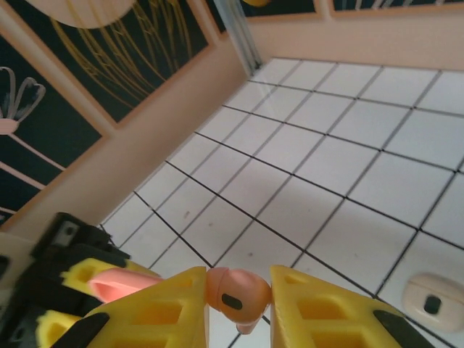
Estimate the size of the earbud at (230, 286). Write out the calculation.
True span ≈ 1.9 cm
Endpoints: (211, 269), (261, 314)
Span in pixels = √((261 - 211)² + (314 - 269)²) = 67 px
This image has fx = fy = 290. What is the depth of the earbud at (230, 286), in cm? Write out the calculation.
Distance = focal length · true span / span in pixels = 290 · 1.9 / 67 = 8.2 cm
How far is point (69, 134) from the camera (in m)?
0.598
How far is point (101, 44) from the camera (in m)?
0.581
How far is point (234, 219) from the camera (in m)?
0.477
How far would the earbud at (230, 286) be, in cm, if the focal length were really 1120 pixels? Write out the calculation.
Distance = focal length · true span / span in pixels = 1120 · 1.9 / 67 = 31.8 cm
